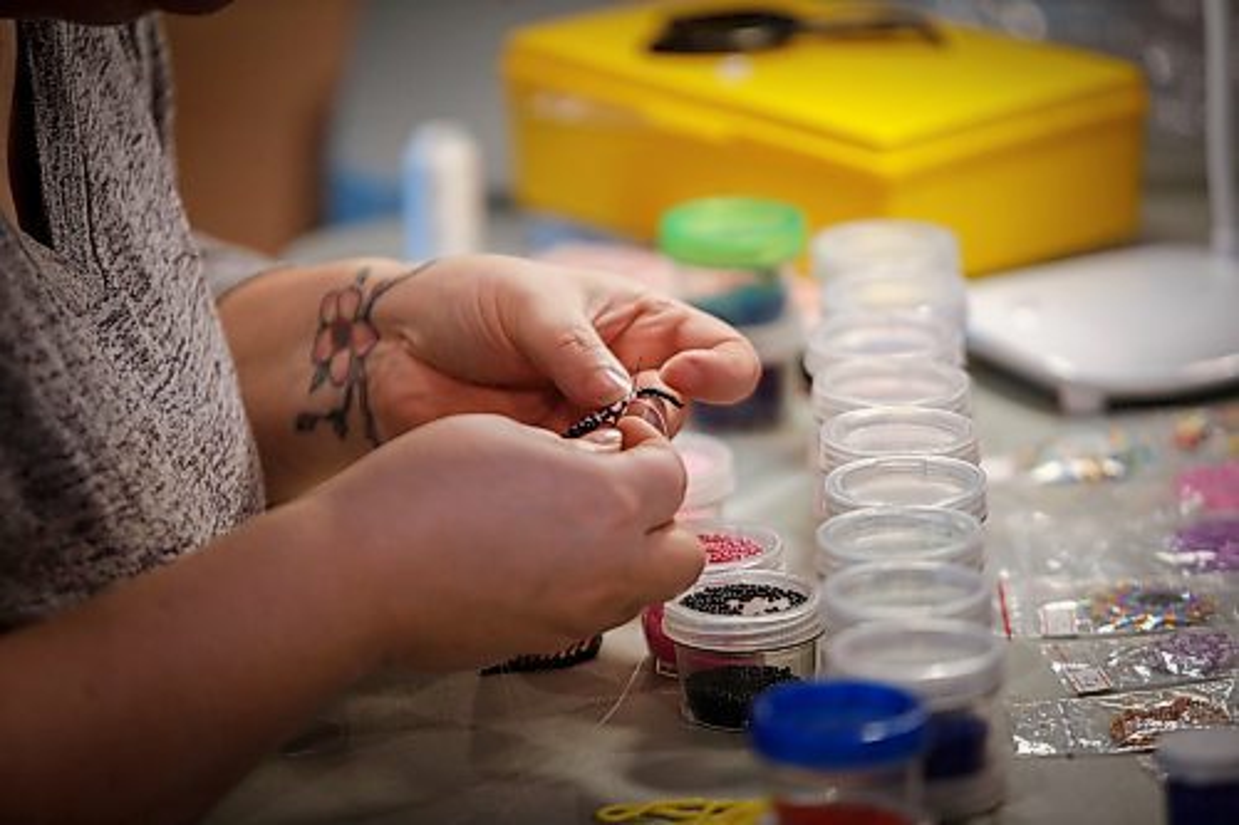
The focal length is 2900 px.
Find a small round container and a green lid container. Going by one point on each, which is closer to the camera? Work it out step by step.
Small round container: pixel (947, 699), depth ≈ 63.5 cm
Green lid container: pixel (732, 234), depth ≈ 93.9 cm
Comparison: 63.5 < 93.9
Closer to the camera: small round container
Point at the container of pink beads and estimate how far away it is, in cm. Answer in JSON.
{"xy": [719, 561], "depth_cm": 75.9}
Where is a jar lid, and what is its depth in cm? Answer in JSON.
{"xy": [838, 724], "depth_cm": 60.9}
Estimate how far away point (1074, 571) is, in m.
0.800
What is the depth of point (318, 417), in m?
0.815
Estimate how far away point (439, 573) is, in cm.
64.3
